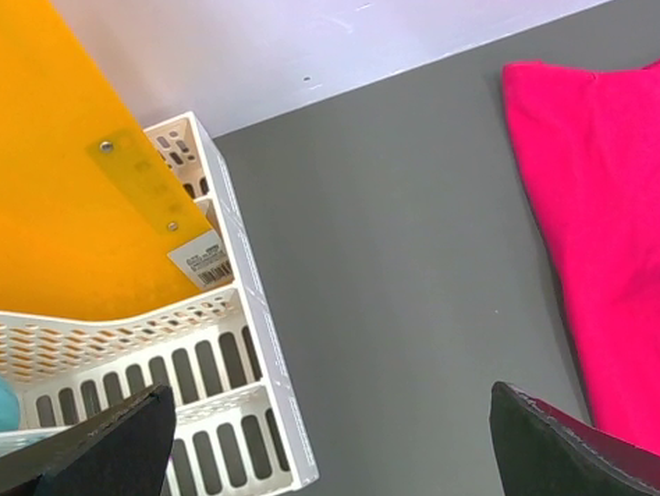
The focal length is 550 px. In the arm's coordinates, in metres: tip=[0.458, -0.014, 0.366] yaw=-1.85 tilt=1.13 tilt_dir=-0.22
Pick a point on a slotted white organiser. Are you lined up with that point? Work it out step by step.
Slotted white organiser: pixel (242, 452)
Where the gripper would land, going straight down: (386, 447)
Gap right in the picture ~ -0.127 m
Gap up in the picture ~ -0.003 m
Picture right, in the arm's axes = (cos(yaw), sin(yaw)) = (cos(-1.85), sin(-1.85)) = (-0.276, -0.961)
Picture up, in the arm's axes = (-sin(yaw), cos(yaw)) = (0.961, -0.276)
Move = gap right * picture right + gap up * picture up = -0.127 * (-0.276, -0.961) + (-0.003) * (0.961, -0.276) = (0.032, 0.123) m
New position = tip + move = (0.458, -0.014) + (0.032, 0.123) = (0.490, 0.109) m
Distance to move = sqrt(0.032**2 + 0.123**2) = 0.127 m
Lined up (within 0.02 m)? 0.127 >= 0.02, so no
